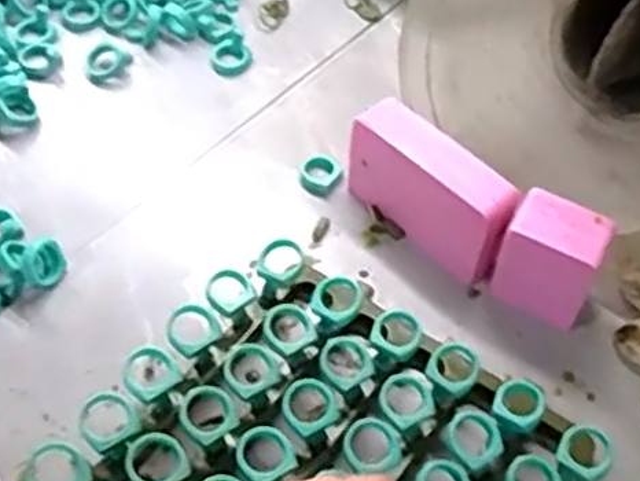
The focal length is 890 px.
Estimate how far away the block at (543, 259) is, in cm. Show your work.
Edge pixels: (575, 202), (525, 312)
Real span ≈ 7.0 cm
Span in the image = √((575 - 525)² + (312 - 202)²) = 121 px
Depth = focal length · real span / span in the image = 890 · 7.0 / 121 = 51.5 cm
